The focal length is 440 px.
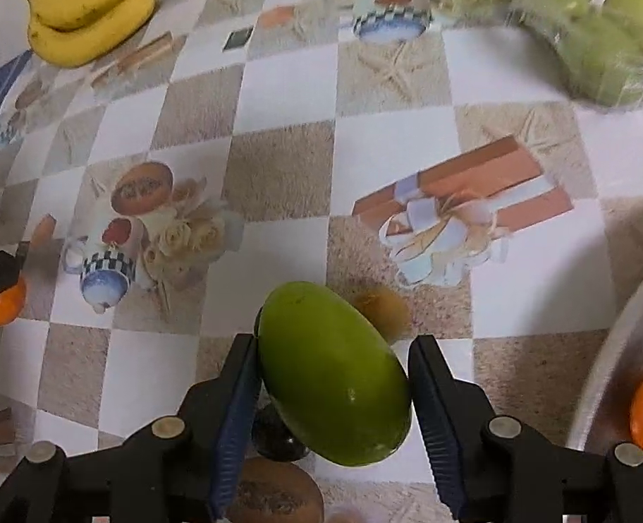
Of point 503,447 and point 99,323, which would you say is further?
point 99,323

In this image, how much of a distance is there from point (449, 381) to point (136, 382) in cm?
18.7

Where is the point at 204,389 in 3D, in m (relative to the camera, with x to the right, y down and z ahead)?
(-0.027, 0.030, 0.096)

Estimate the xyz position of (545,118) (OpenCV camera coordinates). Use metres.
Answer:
(0.117, -0.073, 0.196)

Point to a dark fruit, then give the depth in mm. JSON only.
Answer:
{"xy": [278, 439], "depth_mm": 168}

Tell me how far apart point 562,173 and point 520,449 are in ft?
0.523

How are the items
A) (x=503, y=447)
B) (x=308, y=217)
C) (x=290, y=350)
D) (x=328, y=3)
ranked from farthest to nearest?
1. (x=328, y=3)
2. (x=308, y=217)
3. (x=290, y=350)
4. (x=503, y=447)

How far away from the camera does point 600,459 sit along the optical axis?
2.73 inches

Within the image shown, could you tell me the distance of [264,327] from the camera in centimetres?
12.3

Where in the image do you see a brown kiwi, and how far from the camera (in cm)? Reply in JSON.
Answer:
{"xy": [384, 306], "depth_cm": 17.2}

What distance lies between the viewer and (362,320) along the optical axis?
0.398ft

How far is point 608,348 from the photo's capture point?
0.127 metres

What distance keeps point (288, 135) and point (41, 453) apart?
0.696 ft

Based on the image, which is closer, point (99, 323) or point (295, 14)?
point (99, 323)

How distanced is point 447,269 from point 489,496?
0.435ft

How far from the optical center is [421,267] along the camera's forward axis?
0.634 feet

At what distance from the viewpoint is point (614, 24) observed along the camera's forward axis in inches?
6.37

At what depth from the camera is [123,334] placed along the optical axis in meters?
0.234

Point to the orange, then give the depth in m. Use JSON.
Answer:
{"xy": [0, 303], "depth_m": 0.175}

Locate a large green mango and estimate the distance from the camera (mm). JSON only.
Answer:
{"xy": [333, 382], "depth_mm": 107}

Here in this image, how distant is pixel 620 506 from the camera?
5.2cm
